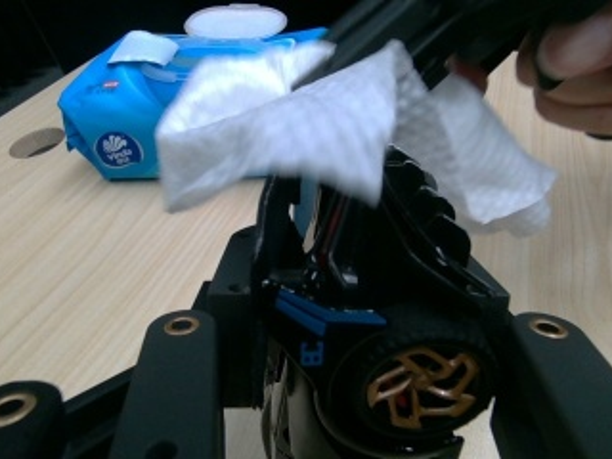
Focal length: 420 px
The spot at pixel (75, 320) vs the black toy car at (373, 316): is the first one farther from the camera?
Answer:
Yes.
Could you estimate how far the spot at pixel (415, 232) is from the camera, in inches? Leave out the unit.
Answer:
2.9
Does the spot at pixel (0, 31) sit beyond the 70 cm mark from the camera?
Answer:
Yes.
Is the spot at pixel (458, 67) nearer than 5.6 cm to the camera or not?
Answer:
No.
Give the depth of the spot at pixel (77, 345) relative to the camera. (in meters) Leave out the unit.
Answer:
0.218
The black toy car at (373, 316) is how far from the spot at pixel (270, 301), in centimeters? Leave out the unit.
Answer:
1.9
